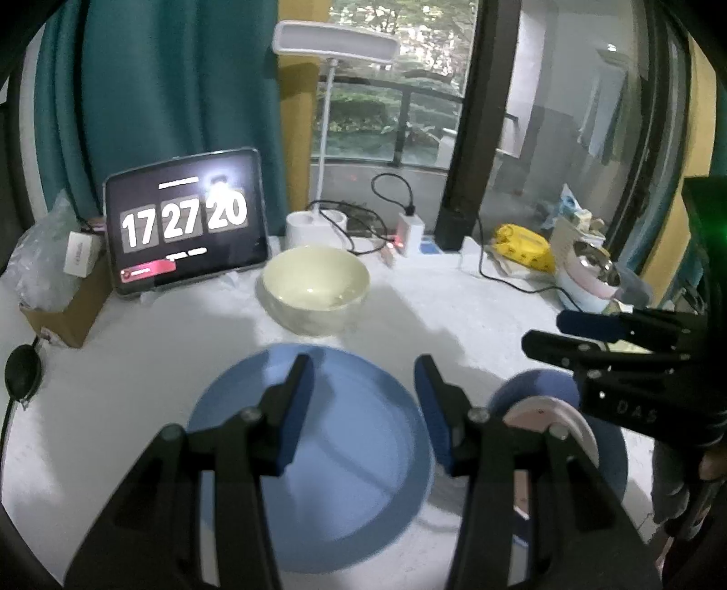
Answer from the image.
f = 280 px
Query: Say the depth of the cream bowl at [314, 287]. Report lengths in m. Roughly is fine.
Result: It's roughly 0.36m from the lens.
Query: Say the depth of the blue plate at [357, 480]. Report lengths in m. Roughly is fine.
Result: It's roughly 0.19m from the lens.
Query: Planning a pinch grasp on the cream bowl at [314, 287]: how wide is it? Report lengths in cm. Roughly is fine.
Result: I'd put it at 12cm.
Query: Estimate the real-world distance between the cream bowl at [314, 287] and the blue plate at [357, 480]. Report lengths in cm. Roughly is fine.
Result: Roughly 24cm.
